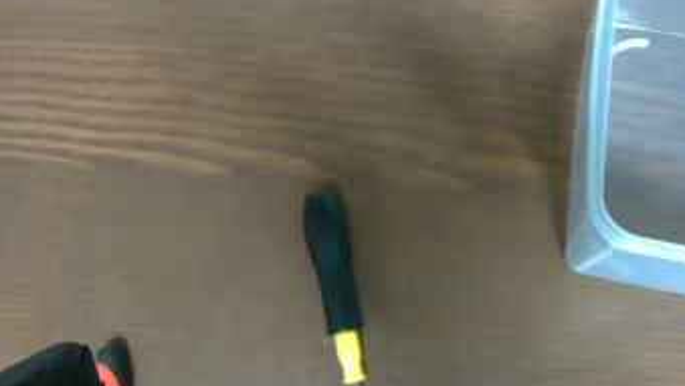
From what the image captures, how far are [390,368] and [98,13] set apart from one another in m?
0.280

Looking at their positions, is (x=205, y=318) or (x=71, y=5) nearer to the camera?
(x=205, y=318)

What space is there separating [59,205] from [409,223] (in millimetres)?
192

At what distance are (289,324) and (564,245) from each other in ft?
0.496

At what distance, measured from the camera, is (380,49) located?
15.58 inches

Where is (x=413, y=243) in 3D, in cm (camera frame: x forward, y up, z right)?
(35.4, -2.7, 3.9)

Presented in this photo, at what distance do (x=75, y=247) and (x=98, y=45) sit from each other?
12.6cm

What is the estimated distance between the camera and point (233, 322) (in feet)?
1.146

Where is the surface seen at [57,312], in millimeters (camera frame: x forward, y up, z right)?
(360, -61, -145)

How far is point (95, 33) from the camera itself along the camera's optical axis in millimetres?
416

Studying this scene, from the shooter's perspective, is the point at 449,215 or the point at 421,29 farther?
the point at 421,29

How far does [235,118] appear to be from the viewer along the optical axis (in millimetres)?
388

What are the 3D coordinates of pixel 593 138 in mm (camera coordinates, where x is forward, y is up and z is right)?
(260, 22, 104)

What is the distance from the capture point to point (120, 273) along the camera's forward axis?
36.3cm

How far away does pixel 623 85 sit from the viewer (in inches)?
14.53

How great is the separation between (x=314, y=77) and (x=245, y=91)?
0.041 meters

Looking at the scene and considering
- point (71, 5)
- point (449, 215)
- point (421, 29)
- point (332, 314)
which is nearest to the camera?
point (332, 314)

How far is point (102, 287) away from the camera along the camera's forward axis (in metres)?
0.362

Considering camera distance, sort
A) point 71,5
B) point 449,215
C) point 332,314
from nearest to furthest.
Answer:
point 332,314, point 449,215, point 71,5

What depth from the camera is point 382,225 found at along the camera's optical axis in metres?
0.359

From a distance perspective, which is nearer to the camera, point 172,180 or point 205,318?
point 205,318

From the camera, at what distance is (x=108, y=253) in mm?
368

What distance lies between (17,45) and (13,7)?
2.9 cm
